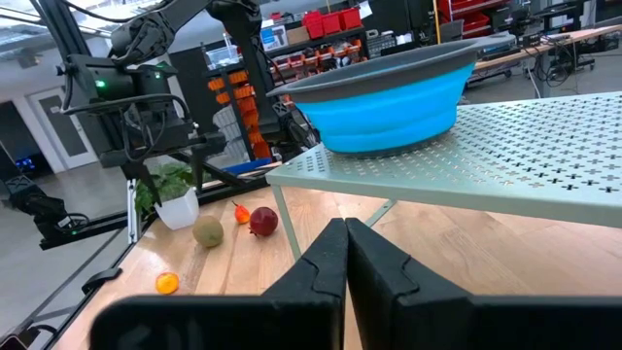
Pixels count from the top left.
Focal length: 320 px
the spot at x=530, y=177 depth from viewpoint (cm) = 20.0
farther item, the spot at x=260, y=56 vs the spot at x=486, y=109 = spot at x=260, y=56
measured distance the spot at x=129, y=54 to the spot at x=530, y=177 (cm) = 49.8
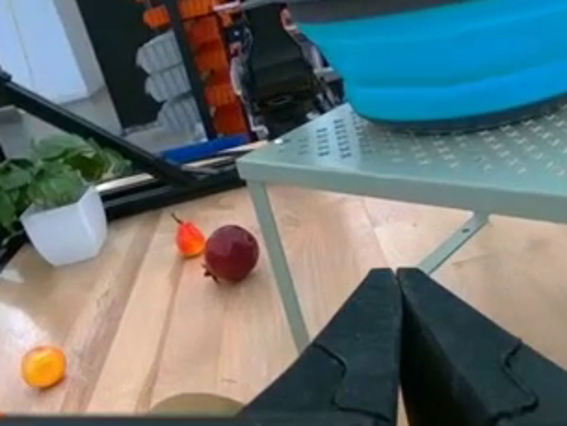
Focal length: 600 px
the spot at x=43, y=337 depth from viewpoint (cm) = 54.7
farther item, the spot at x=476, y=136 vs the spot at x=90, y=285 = spot at x=90, y=285
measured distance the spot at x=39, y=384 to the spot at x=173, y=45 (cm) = 250.2
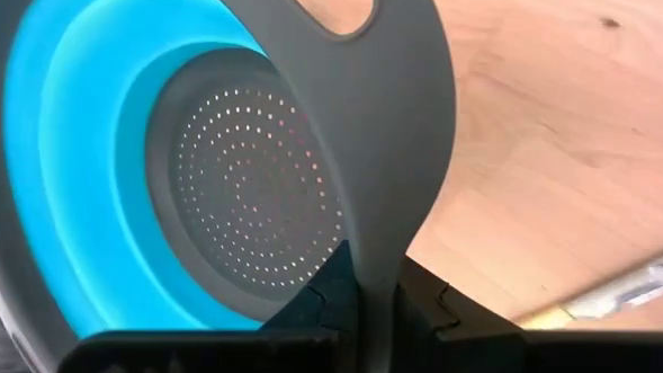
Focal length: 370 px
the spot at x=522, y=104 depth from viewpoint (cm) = 20.6
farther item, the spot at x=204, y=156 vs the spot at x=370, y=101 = spot at x=204, y=156
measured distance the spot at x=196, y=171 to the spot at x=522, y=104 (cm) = 18.2
